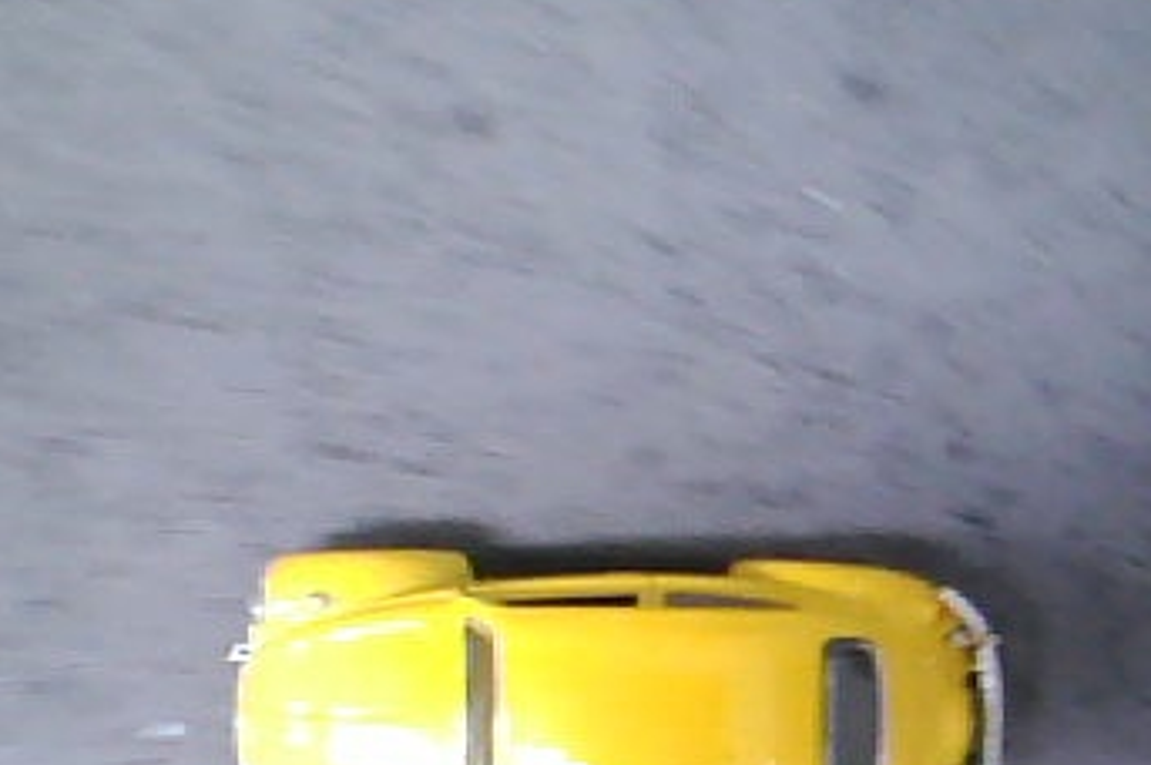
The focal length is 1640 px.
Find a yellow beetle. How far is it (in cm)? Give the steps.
Position in the image: (437, 716)
Edge pixels: (236, 718), (1001, 718)
Apparent span = 1001 - 236 = 765 px
Real span ~ 10.5 cm
Distance = focal length * real span / apparent span = 1640 * 10.5 / 765 = 22.5 cm
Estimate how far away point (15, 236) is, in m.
0.252
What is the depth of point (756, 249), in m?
0.253
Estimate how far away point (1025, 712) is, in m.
0.251
